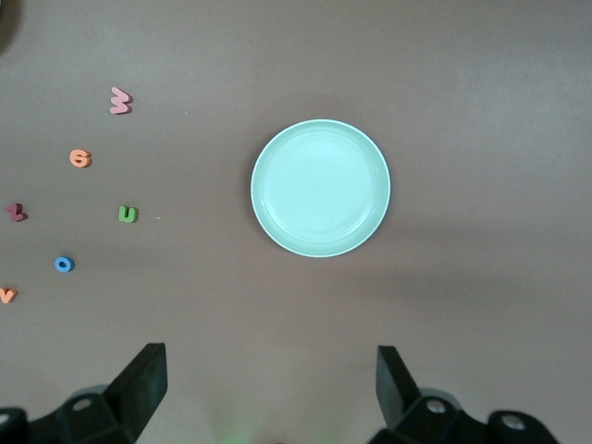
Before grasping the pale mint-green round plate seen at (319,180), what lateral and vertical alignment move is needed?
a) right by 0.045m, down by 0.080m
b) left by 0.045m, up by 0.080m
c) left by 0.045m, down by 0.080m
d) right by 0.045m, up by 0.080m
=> d
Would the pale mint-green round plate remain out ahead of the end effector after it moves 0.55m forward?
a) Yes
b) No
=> b
